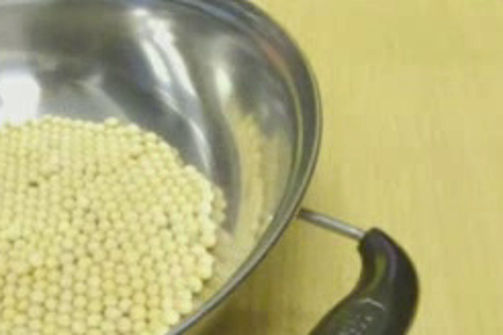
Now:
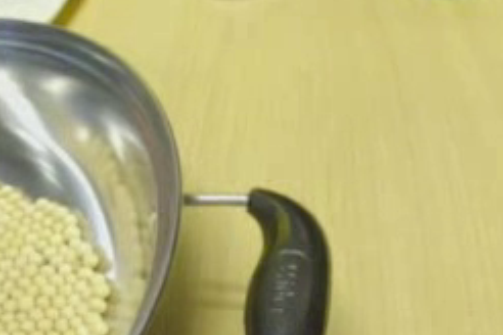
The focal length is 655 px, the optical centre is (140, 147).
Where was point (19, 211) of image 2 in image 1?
[134, 140]
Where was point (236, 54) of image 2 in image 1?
[314, 26]
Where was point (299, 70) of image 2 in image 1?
[378, 37]
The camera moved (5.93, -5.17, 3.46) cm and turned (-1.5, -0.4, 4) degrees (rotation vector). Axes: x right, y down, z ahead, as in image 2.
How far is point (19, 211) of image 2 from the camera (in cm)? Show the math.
Match in image 1: (134, 140)
Lens distortion: too large to triangulate
Depth by eye ≈ 29.4 cm
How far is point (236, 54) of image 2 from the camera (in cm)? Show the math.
Match in image 1: (314, 26)
Lens distortion: too large to triangulate
Depth by eye ≈ 38.2 cm
